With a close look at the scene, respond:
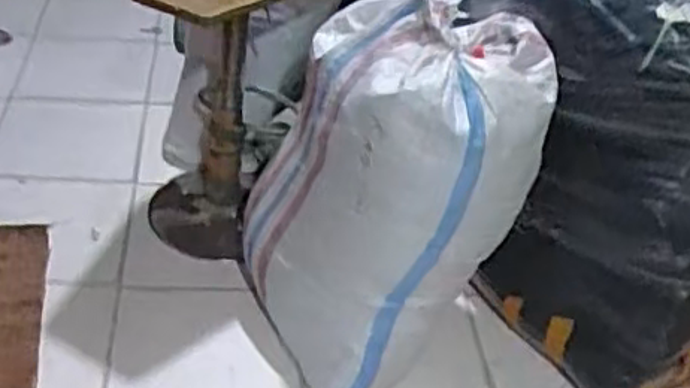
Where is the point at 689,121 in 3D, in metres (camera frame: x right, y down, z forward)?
(0.644, -0.136, 1.741)

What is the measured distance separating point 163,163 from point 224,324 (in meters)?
0.817

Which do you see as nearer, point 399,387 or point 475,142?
point 475,142

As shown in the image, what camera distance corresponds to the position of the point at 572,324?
6.283 ft

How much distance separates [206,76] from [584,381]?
49.36 inches

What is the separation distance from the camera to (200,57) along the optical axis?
257.8 cm

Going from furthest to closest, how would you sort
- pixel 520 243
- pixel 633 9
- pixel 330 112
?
pixel 520 243, pixel 330 112, pixel 633 9

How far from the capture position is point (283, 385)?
1.877m

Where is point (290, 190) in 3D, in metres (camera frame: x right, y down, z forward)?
(-0.120, -0.008, 1.967)

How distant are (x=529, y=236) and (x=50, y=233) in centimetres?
121.2

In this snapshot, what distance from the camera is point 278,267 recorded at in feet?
6.588

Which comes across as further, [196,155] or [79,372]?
[196,155]

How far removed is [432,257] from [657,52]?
550 mm

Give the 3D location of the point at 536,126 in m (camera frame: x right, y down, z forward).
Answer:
(0.343, -0.122, 1.646)

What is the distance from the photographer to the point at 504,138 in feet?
5.443

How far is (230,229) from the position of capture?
7.311 feet

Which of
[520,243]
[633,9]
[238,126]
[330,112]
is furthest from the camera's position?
[238,126]

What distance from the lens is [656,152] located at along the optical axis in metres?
1.799

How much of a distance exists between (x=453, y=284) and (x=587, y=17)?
22.49 inches

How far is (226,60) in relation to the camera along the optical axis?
244.6 cm

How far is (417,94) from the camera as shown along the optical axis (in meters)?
1.595

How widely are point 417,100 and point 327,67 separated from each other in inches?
10.08

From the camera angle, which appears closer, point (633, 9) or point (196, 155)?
point (633, 9)
